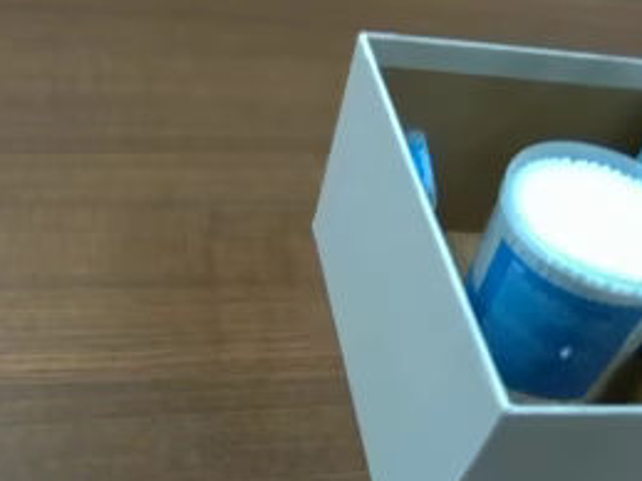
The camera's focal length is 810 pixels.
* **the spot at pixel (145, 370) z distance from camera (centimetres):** 31.1
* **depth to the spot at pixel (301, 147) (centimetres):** 44.2
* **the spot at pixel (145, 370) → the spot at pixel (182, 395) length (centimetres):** 1.8
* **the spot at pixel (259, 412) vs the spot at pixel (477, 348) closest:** spot at pixel (477, 348)
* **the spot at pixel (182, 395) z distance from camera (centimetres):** 30.6
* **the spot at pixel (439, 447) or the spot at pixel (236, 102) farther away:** spot at pixel (236, 102)
